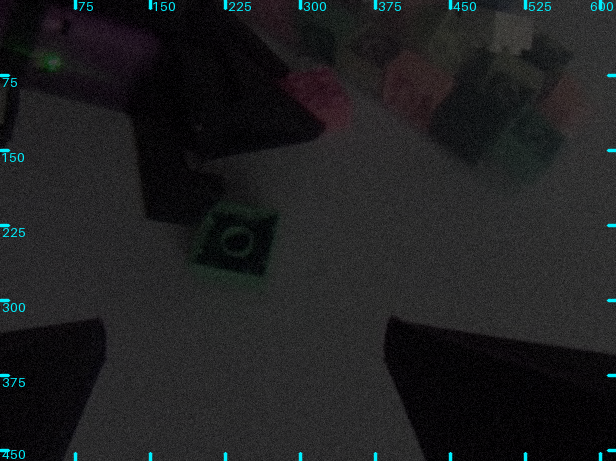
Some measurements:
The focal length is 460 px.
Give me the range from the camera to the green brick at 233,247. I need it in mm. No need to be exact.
189 millimeters.
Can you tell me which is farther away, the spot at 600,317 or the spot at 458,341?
The spot at 600,317.
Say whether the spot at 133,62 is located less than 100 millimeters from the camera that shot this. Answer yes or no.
No.
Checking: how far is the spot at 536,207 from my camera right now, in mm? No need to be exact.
228 millimeters.
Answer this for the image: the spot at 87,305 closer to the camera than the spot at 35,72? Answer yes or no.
No.
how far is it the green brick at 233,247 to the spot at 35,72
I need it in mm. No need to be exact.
106 millimeters.
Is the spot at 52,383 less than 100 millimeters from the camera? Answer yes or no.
Yes.
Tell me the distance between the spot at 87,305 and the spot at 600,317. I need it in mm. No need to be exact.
254 millimeters.
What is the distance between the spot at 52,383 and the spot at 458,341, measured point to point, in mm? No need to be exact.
82 millimeters.
